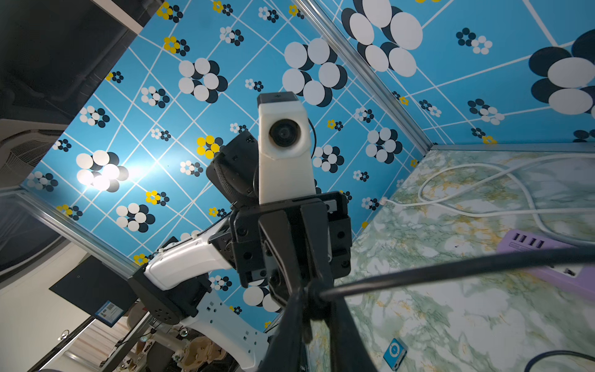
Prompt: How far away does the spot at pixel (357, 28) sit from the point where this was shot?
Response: 62.0 centimeters

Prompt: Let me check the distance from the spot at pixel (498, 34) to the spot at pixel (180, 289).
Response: 74.3 centimeters

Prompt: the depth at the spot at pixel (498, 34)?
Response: 38.1 centimeters

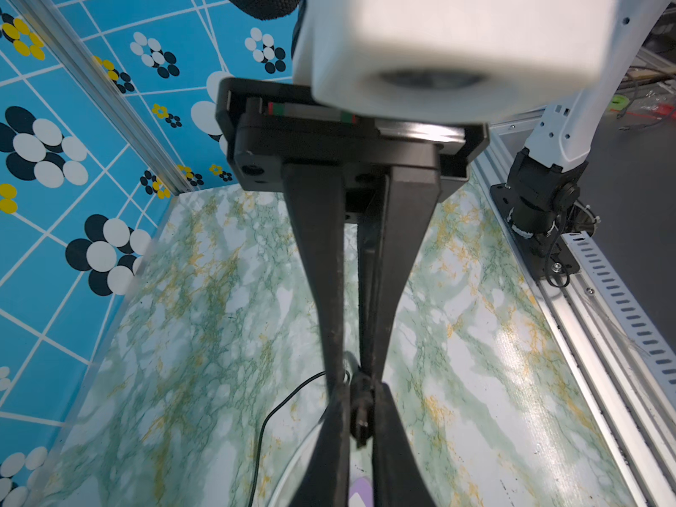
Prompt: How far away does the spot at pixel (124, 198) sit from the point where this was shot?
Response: 63.0 centimeters

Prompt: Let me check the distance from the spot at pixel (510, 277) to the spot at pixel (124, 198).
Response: 76.6 centimeters

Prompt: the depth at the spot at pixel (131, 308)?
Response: 56.1 centimeters

